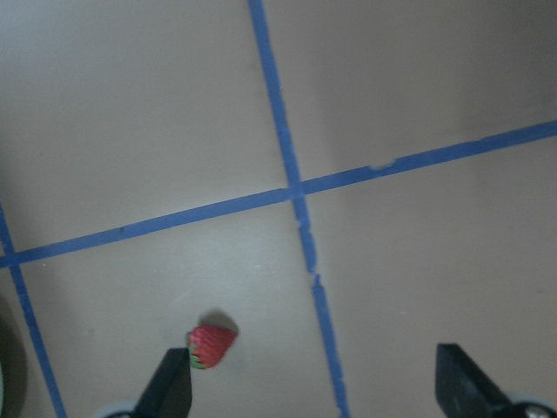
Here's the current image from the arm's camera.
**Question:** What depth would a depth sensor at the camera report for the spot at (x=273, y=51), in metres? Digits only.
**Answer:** 0.27

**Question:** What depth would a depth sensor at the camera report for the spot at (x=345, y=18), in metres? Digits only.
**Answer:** 0.27

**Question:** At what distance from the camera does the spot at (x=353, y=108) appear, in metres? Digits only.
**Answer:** 0.27

